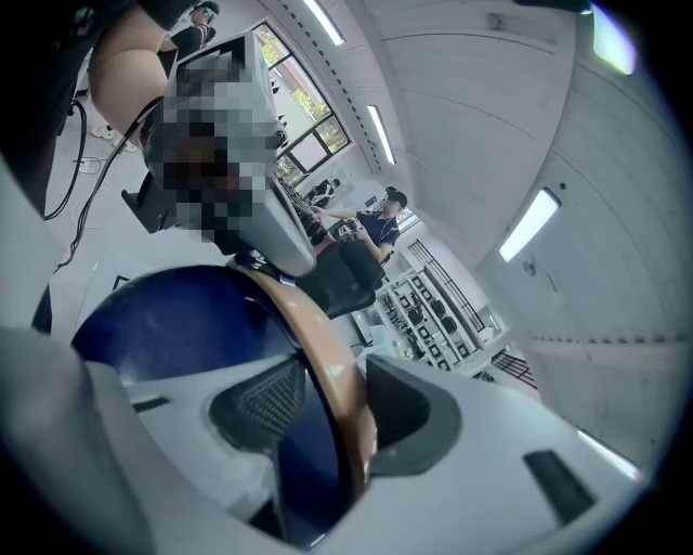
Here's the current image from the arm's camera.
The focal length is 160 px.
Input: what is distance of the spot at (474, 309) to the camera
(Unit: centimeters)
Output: The spot at (474, 309) sits about 627.5 cm away.
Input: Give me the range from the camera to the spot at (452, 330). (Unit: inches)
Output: Approximately 93.1 in.
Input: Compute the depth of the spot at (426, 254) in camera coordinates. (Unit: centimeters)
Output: It's about 716.7 cm away.
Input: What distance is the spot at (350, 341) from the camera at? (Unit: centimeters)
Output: Estimated at 268.9 cm.
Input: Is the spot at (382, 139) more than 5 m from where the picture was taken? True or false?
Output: False.
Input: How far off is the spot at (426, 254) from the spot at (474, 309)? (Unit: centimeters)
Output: They're about 353.6 cm apart.
